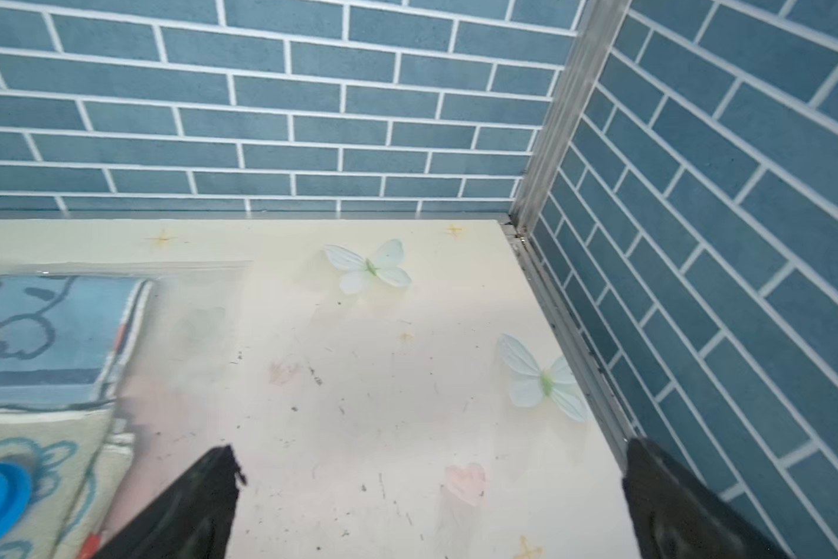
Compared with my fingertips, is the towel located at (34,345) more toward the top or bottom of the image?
Top.

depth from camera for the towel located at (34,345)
34.1 centimetres.

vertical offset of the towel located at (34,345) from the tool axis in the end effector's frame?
Down by 14.6 centimetres.

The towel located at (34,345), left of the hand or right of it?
Left.

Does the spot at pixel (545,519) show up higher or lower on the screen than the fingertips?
Lower.

